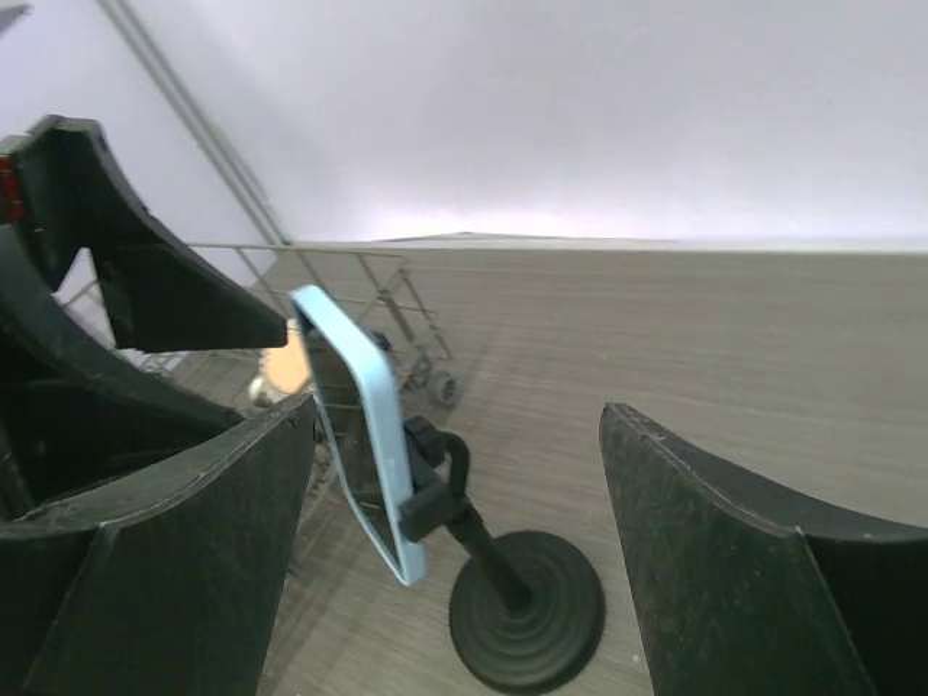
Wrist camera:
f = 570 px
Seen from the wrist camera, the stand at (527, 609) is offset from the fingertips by 4.5 cm to the right.
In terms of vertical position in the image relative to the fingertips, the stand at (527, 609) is further down.
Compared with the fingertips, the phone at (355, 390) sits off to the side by 3.8 cm to the left.
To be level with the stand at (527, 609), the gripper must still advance 2.9 cm.
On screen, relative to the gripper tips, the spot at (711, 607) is lower.
